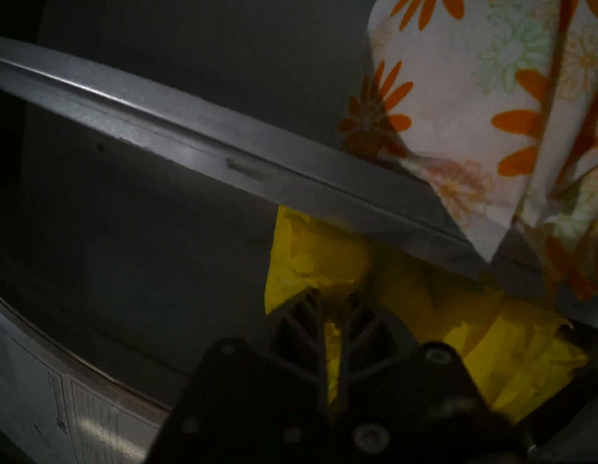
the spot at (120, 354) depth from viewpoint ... 0.139m
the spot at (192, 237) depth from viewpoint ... 0.214m
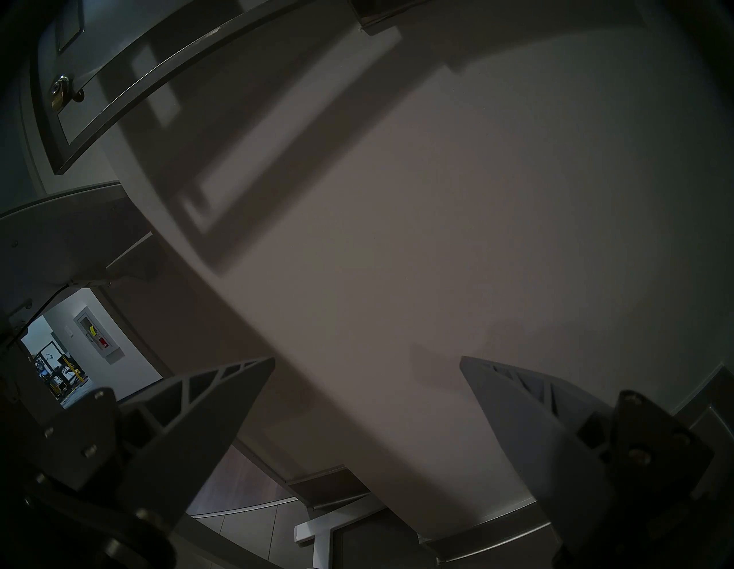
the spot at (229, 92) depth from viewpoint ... 0.224m
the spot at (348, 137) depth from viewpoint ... 0.245m
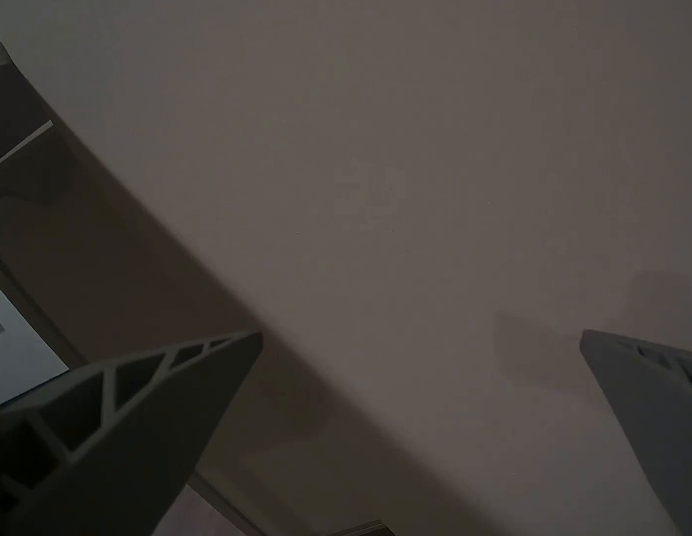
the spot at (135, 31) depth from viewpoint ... 0.261m
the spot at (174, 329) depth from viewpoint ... 0.709m
